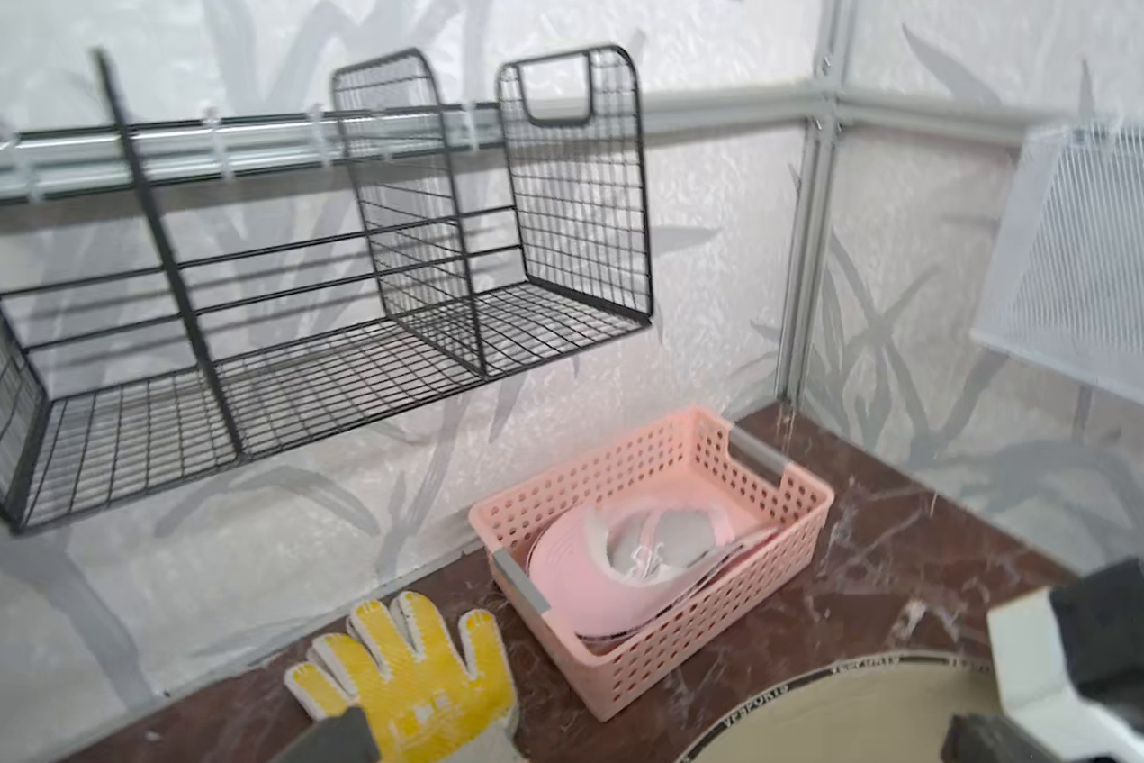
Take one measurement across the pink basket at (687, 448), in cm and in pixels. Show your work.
True size ≈ 21.7 cm
Opposite edges: (598, 451), (729, 624)
Size in pixels = sqrt((729 - 598)^2 + (624 - 451)^2) = 217 px
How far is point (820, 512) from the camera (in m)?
0.576
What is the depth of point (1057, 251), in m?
0.597
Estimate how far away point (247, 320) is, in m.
0.458
